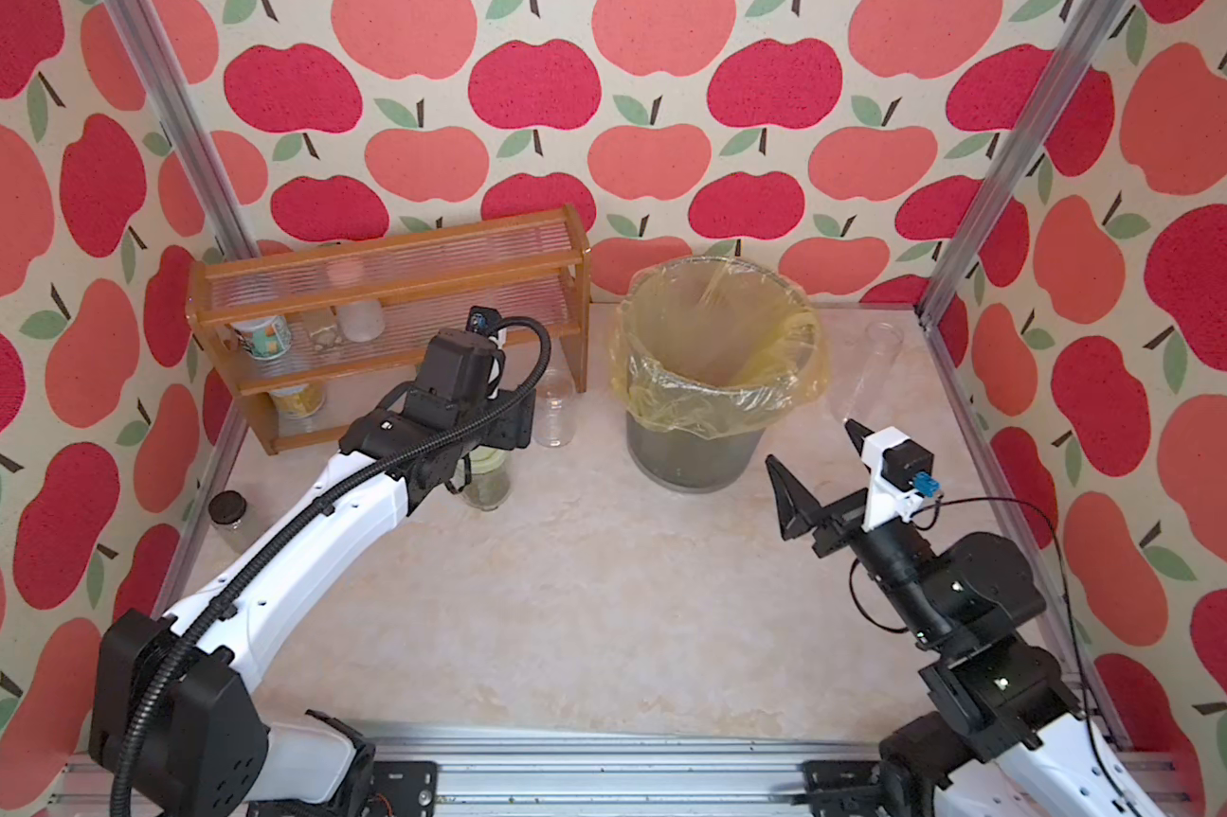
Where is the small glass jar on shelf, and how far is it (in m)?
(329, 344), 0.964 m
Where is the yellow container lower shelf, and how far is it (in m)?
(302, 399), 1.034 m
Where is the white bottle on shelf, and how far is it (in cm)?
(361, 320), 97.1 cm
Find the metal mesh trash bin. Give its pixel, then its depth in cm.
(669, 457), 97.3 cm
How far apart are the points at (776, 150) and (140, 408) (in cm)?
96.3
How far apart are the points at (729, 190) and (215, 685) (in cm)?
96.6
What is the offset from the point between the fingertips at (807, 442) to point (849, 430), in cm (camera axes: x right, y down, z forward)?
4.5, -1.2, 0.8
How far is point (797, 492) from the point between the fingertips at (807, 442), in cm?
8.2
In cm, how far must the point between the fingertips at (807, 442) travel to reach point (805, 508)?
10.0
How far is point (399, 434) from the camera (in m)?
0.574
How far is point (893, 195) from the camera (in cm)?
110.2
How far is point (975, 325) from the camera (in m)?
1.148
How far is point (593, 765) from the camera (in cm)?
78.7
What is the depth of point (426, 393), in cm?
61.3
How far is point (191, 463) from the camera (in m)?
1.038
